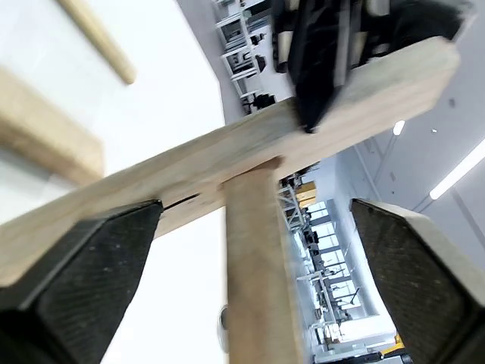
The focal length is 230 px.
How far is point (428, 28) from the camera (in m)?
0.109
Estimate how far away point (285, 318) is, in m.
0.085
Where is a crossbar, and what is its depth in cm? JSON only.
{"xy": [254, 249], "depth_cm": 9.8}
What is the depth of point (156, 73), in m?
0.377
